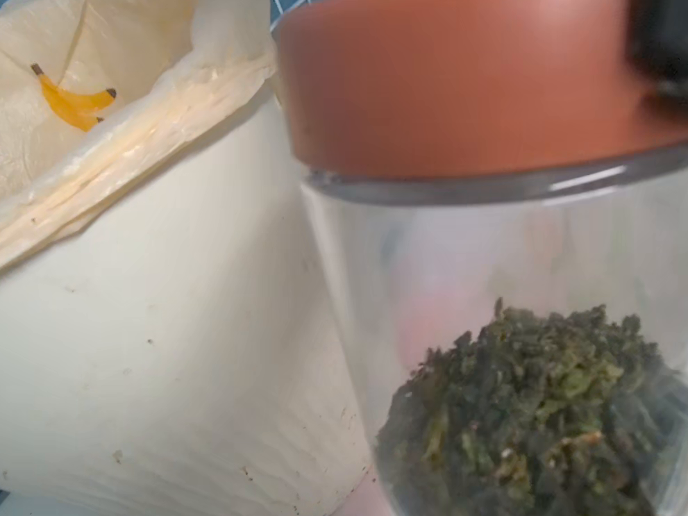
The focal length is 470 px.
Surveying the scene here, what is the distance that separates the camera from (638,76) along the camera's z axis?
5.3cm

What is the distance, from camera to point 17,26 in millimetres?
333

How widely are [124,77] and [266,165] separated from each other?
19.6 cm

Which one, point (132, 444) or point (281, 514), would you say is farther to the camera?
point (281, 514)

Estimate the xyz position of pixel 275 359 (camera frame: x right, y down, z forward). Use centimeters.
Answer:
(-3.0, 4.6, 23.0)

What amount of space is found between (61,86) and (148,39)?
0.243ft

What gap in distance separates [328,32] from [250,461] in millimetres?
231

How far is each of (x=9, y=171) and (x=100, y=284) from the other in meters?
0.22

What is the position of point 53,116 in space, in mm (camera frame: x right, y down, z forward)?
(-186, -87, 349)

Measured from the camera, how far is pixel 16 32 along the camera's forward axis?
33.5 centimetres

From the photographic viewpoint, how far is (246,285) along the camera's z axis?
205mm

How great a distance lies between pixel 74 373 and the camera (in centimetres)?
17.4

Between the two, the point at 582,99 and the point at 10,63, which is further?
the point at 10,63

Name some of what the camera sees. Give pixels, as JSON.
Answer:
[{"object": "jar", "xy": [523, 262]}]

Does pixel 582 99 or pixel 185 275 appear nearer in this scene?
pixel 582 99

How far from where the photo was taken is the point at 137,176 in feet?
0.52

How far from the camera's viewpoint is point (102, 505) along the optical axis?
23.5 cm

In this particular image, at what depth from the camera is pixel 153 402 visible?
0.646 feet
